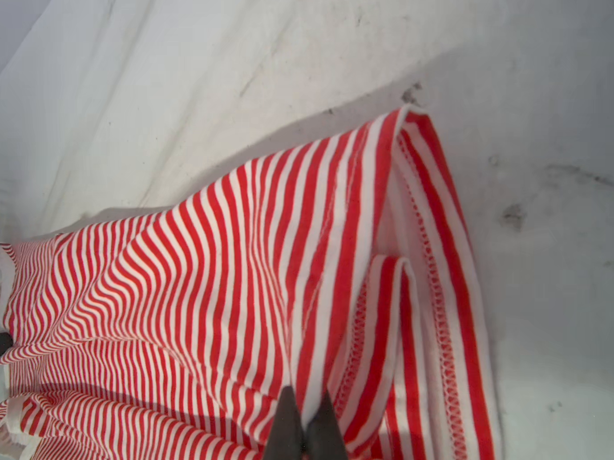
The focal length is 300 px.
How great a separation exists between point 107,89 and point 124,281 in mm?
152

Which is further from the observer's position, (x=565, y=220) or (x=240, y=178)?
(x=240, y=178)

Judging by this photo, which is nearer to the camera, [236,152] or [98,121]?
[236,152]

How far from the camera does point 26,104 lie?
34.4 cm

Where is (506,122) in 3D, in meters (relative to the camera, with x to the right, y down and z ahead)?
(0.069, -0.035, 0.105)

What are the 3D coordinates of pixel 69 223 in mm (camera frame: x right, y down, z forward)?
(-230, -6, 287)

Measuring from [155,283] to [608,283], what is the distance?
0.724 ft

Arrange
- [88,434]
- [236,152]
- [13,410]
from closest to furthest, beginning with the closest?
[236,152] < [88,434] < [13,410]

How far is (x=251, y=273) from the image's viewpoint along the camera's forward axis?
0.527 feet

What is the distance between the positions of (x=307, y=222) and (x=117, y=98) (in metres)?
0.216

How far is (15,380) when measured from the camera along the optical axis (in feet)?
1.212

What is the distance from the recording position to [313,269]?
0.346ft

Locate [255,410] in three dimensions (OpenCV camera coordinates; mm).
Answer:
(-28, 90, 160)

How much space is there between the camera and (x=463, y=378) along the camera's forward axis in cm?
11.0

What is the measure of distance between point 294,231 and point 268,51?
0.097 metres

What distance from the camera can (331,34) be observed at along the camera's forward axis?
0.139 metres

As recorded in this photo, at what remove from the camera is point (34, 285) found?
0.934 feet

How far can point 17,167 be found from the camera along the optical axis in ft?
1.191

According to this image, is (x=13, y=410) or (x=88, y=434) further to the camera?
(x=13, y=410)

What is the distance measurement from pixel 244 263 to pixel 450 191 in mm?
105

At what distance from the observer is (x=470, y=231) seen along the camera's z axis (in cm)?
11.1

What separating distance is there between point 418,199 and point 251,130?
9.7cm

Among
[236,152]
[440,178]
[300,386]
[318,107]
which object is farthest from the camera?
[236,152]
